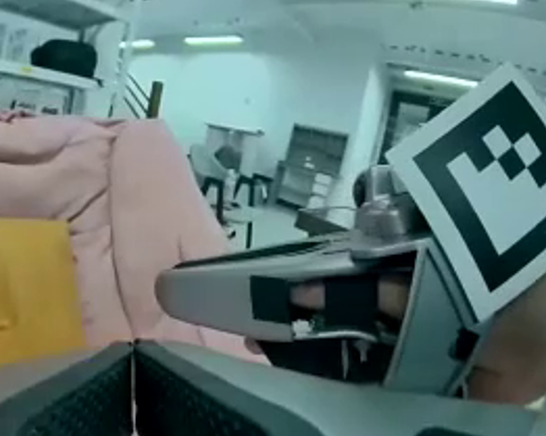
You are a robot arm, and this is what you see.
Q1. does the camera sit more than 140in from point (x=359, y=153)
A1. Yes

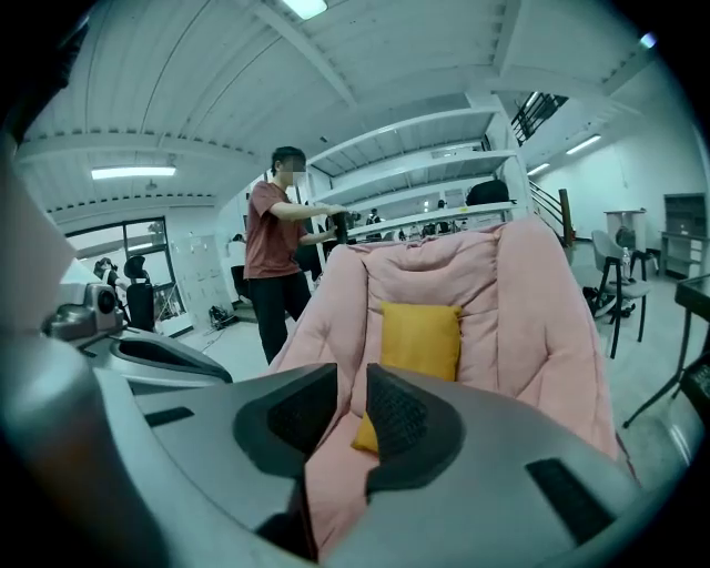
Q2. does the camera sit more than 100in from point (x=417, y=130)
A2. No

